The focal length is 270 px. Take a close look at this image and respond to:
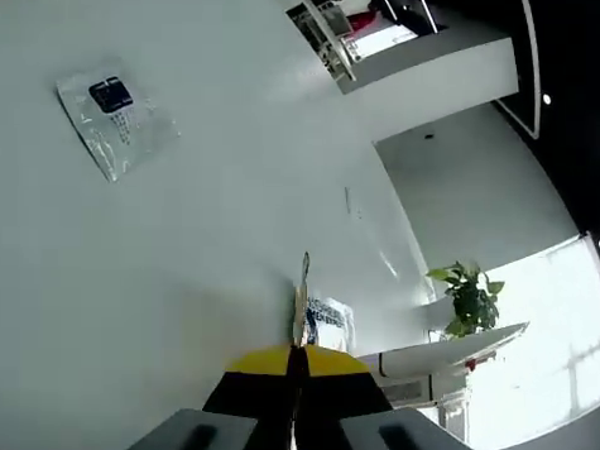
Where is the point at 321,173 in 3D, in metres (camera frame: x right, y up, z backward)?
(0.028, 0.067, -0.345)

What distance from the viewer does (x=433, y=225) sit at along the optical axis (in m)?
2.56

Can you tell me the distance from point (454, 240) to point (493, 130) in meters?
1.64

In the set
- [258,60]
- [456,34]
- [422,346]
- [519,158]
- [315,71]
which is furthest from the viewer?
[519,158]

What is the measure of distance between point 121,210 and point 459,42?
9.676ft

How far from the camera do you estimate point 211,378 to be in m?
0.11

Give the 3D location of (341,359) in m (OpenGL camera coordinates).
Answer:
(0.016, -0.051, -0.092)

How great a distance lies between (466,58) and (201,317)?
2821 millimetres

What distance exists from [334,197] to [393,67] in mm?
2462

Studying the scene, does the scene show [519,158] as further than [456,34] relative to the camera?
Yes

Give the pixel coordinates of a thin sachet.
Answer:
(303, 305)

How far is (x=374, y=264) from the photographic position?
43.5 centimetres

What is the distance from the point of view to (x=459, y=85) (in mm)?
2042

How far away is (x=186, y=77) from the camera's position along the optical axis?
0.17m

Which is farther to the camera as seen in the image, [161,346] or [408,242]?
[408,242]

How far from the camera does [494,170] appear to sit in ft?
7.89

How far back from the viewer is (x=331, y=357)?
9.5cm

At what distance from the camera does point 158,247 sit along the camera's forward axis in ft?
0.38
